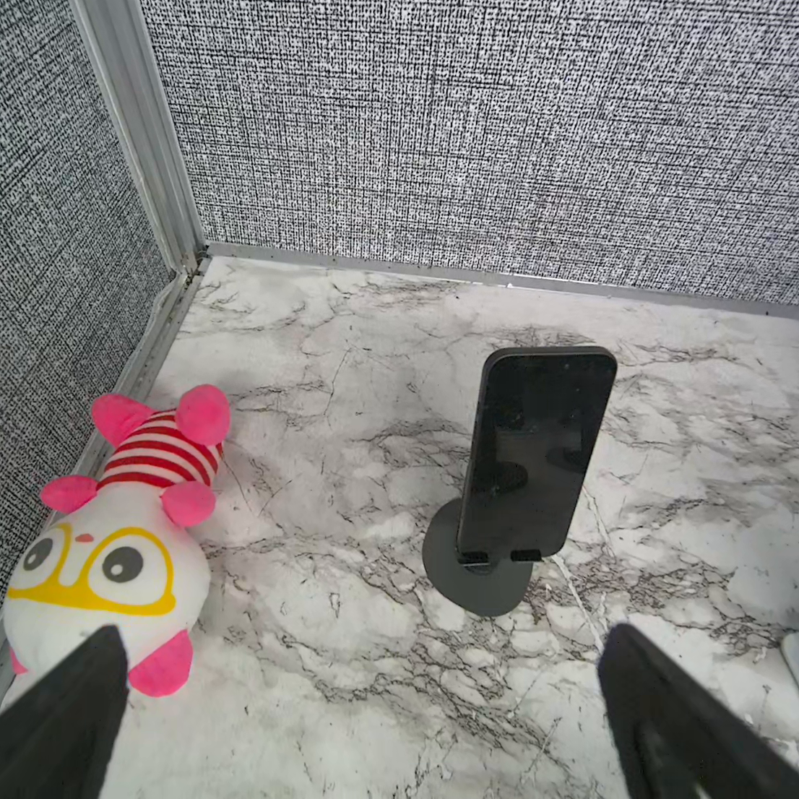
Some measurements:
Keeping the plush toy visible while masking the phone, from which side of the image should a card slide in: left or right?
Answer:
Right.
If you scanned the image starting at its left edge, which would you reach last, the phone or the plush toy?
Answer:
The phone.
